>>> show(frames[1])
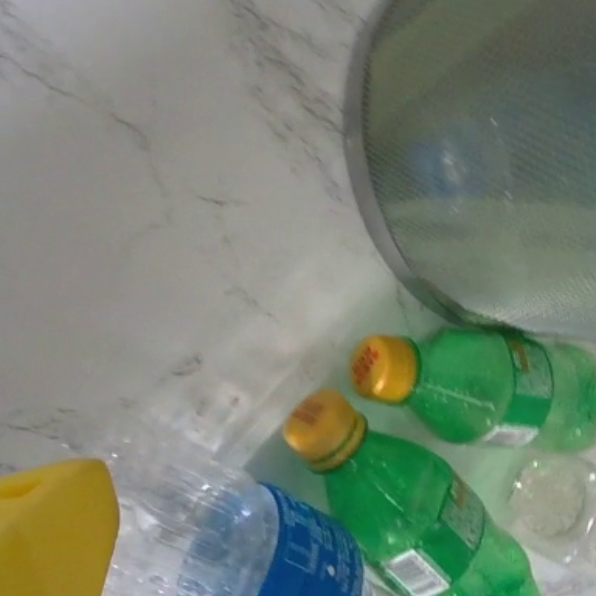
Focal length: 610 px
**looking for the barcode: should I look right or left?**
right

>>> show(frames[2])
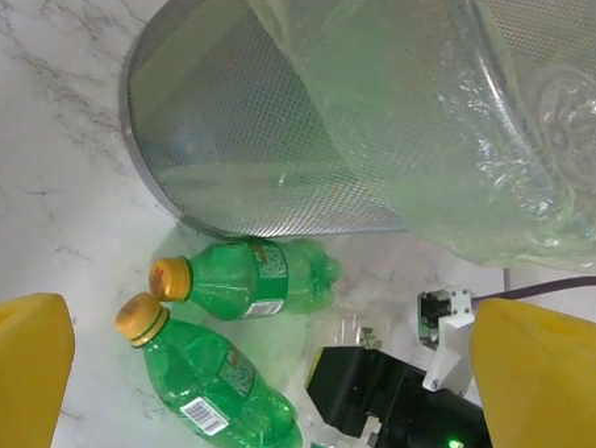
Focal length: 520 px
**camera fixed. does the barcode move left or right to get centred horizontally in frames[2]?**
right

